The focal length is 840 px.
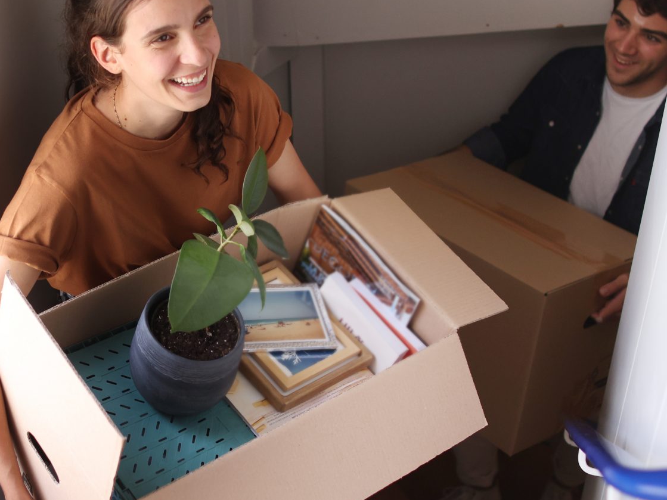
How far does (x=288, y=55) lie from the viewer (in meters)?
2.63

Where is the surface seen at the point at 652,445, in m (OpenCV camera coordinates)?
(0.32, 0.20, 0.92)

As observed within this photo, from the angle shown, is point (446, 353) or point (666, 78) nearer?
point (446, 353)

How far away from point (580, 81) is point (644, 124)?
0.23m

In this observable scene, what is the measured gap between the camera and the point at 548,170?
2.25 metres

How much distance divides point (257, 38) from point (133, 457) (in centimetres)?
157

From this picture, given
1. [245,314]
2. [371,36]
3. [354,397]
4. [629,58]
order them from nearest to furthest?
[354,397]
[245,314]
[629,58]
[371,36]

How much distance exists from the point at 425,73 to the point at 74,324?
66.9 inches

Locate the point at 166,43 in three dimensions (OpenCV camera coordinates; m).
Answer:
(-0.27, -0.33, 1.31)

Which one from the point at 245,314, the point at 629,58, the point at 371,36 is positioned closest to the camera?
the point at 245,314

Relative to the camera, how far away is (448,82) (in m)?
2.66

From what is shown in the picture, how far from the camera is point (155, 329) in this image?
1.13m

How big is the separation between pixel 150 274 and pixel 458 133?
1.67m

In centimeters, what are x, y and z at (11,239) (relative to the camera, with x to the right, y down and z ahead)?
(-48, -1, 121)

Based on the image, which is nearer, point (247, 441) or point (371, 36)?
point (247, 441)

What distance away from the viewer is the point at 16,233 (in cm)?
122

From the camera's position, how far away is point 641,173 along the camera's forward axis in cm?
205

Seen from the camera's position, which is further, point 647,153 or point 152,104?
point 647,153

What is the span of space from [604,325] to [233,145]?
87cm

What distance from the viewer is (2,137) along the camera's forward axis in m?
1.41

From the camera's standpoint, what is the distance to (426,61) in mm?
2633

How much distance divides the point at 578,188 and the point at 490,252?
19.9 inches

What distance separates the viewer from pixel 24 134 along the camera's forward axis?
1495 millimetres
